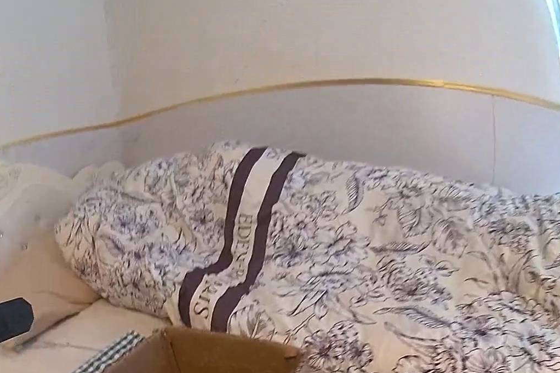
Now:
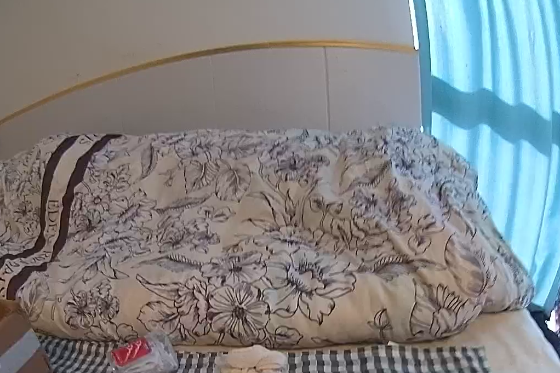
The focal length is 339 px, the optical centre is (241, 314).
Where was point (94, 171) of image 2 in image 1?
[293, 192]
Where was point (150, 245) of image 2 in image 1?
[380, 289]
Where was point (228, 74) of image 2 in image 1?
[403, 107]
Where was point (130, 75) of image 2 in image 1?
[299, 90]
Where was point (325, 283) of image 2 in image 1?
[550, 356]
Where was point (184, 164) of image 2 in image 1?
[396, 205]
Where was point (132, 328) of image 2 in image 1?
out of view
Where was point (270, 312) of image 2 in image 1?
out of view
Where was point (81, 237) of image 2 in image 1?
[285, 263]
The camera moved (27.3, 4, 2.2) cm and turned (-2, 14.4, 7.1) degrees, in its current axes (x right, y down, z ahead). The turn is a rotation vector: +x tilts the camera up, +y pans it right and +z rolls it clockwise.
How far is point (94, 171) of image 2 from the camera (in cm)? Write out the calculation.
Same point in image 1: (293, 192)
Lens distortion: too large to triangulate
Depth ~ 76.6 cm
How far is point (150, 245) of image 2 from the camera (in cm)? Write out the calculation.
Same point in image 1: (380, 289)
Lens distortion: too large to triangulate
Depth ~ 63.0 cm
